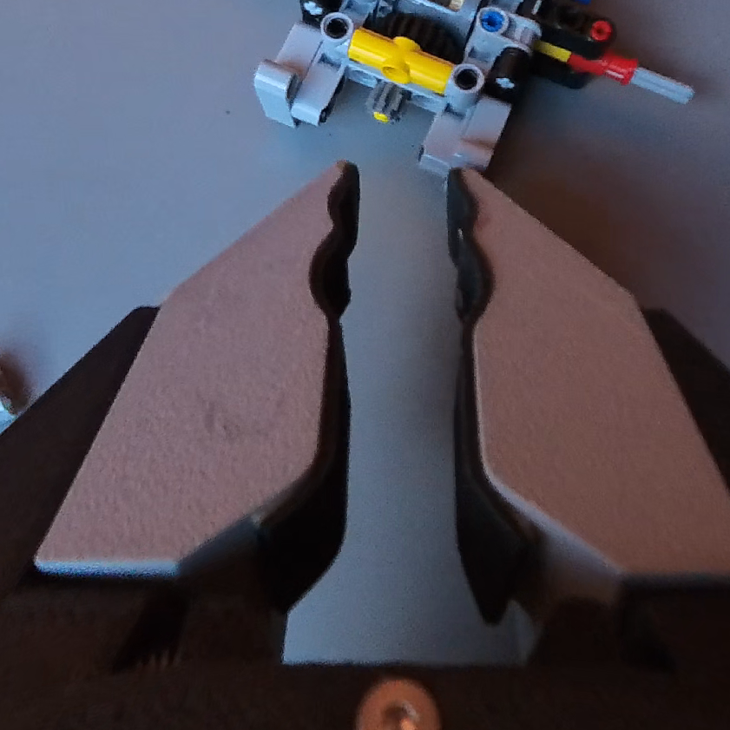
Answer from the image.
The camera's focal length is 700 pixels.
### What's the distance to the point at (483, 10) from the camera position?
Maybe 14.8 centimeters.

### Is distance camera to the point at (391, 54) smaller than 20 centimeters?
yes

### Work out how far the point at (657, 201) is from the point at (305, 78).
Looks like 9.3 centimeters.

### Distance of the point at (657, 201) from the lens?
Its depth is about 16.7 centimeters.

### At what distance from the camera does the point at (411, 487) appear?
It's about 16.5 centimeters away.

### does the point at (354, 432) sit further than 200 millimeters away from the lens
no

